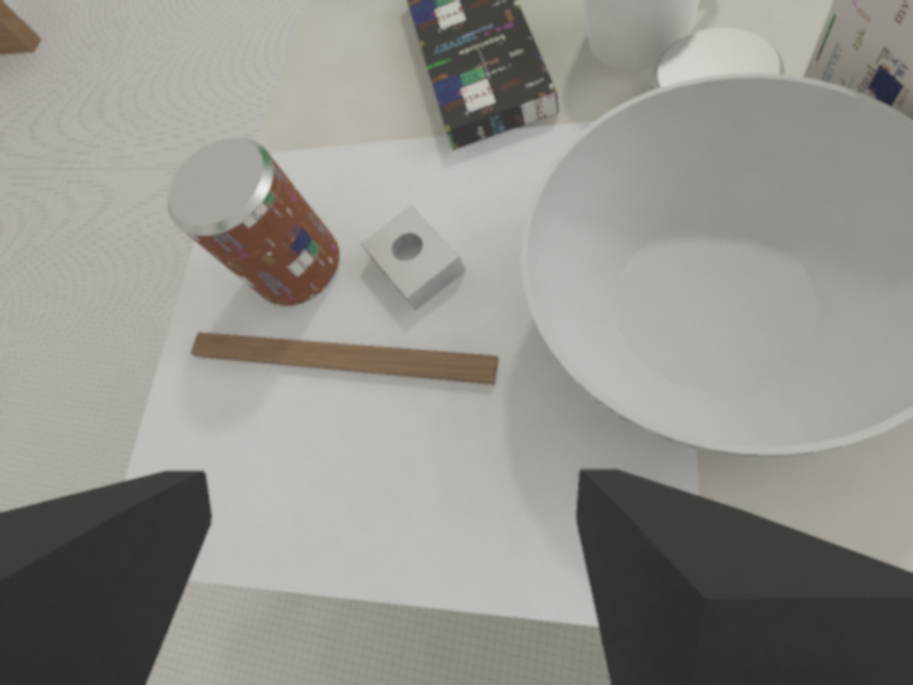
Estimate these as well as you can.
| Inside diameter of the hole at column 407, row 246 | 0.9 inches |
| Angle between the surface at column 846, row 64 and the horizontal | 90° |
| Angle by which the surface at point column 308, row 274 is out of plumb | 0° |
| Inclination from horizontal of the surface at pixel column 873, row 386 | 56° |
